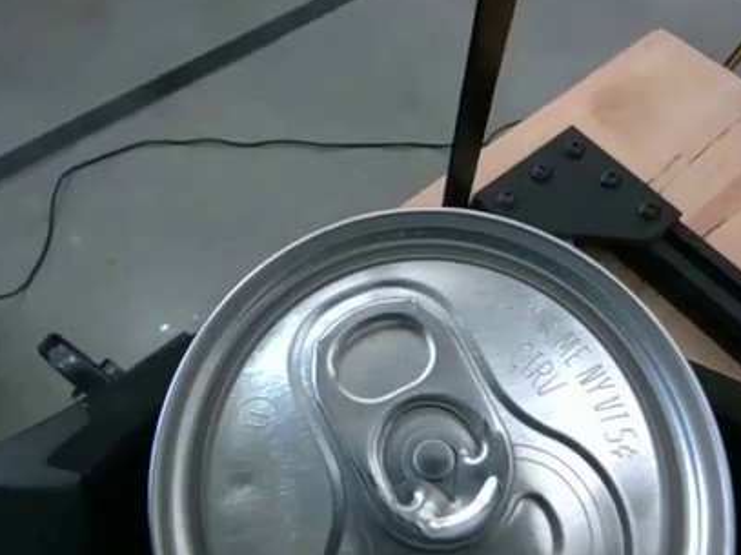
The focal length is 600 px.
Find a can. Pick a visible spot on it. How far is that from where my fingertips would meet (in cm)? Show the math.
Where the fingertips would meet: at (422, 358), depth ≈ 10.9 cm
Can: at (437, 424), depth ≈ 7.5 cm
Ahead = object depth - fingertip depth = 7.5 - 10.9 = -3.4 cm
Right of the fingertips ≈ -0.1 cm
Down from the fingertips ≈ 0.3 cm
Straight-line distance = √(ahead² + right² + down²) = √((-3.4)² + (-0.1)² + 0.3²) = 3.4 cm
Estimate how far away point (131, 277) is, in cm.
123.2
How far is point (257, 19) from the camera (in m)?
1.638
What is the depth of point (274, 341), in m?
0.081
